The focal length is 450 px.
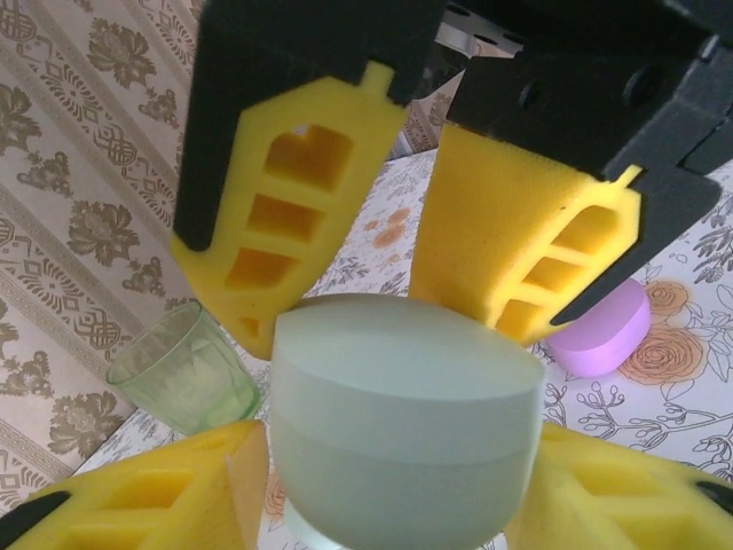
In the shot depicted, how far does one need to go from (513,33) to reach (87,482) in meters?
0.110

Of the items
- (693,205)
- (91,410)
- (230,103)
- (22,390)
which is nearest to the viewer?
(230,103)

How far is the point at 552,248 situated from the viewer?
7.9cm

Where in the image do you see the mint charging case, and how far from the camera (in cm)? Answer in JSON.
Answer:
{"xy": [408, 390], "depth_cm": 5.7}

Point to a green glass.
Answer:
[183,372]

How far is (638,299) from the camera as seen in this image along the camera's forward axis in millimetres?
221

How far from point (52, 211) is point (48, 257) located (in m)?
0.045

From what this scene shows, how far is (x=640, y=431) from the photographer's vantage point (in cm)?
19.7

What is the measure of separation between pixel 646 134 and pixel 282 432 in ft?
0.219

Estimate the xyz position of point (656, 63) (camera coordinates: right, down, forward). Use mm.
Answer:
(40, -30, 62)

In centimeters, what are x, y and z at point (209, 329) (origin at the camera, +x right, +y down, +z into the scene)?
(-11.7, 3.9, 32.3)

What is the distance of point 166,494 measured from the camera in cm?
6.8

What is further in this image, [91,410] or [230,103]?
[91,410]

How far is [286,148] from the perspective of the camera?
2.60 inches

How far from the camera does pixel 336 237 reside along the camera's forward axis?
7.0cm

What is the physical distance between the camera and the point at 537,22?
0.288 ft

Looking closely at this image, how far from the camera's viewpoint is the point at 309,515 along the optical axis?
0.063m

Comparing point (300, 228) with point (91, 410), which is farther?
point (91, 410)

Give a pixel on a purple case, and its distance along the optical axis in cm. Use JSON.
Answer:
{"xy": [601, 332], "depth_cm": 21.8}
